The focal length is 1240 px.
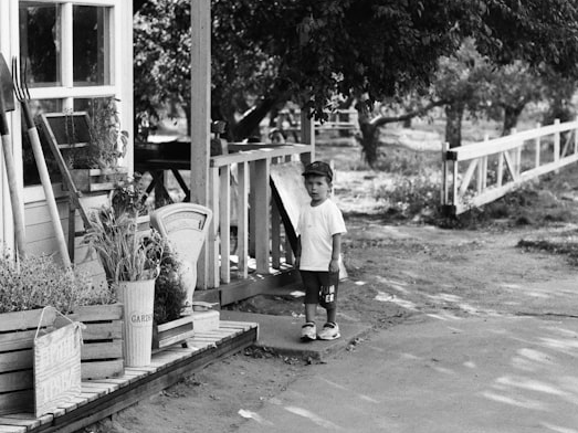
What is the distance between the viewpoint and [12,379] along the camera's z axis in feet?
19.4

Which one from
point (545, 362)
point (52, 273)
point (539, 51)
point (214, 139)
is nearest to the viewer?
point (52, 273)

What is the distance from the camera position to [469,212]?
16.4 m

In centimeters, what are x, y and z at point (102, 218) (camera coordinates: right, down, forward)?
(-113, 1, 749)

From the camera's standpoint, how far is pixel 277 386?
25.3 feet

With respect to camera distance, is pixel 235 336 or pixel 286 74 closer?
pixel 235 336

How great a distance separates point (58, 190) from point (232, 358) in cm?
162

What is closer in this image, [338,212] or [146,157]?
[338,212]

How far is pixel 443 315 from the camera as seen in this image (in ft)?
33.3

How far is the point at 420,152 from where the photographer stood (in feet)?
88.0

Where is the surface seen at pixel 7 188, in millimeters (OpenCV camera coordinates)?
(-1586, -159, 6993)

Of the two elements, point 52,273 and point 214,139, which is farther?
point 214,139

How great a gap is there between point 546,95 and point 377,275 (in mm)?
12897

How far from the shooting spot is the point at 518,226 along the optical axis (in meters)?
16.2

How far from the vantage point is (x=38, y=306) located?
6161mm

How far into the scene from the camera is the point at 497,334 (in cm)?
912

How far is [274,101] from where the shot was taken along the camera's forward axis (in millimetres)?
13881

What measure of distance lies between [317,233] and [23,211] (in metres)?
2.30

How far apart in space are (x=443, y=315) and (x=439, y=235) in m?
5.29

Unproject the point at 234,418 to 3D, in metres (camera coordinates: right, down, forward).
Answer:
(-0.30, 1.13, 6.96)

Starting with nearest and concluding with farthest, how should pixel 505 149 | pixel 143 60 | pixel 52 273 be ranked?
pixel 52 273 → pixel 143 60 → pixel 505 149

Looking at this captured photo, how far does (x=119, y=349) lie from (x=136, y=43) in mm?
8999

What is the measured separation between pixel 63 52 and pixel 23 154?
763mm
